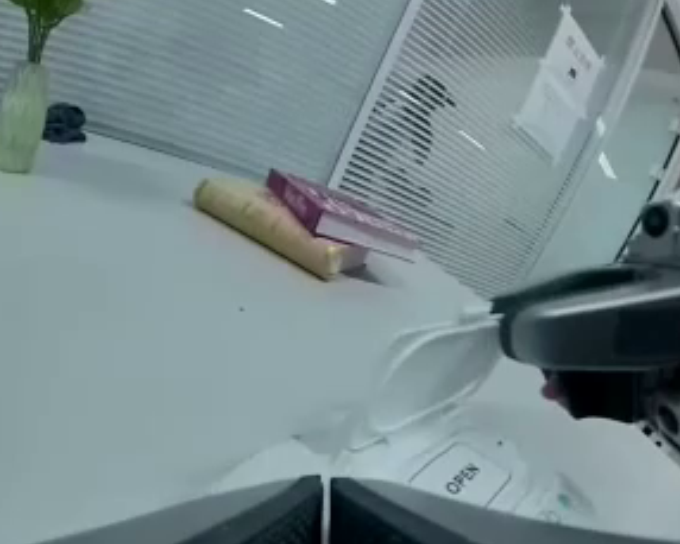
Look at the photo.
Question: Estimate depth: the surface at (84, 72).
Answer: That's 62.3 cm.

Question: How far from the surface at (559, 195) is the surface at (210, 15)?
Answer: Around 147.7 cm.

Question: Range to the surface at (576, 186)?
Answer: I'd estimate 144.0 cm.

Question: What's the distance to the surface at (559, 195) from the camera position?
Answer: About 144.8 cm from the camera.

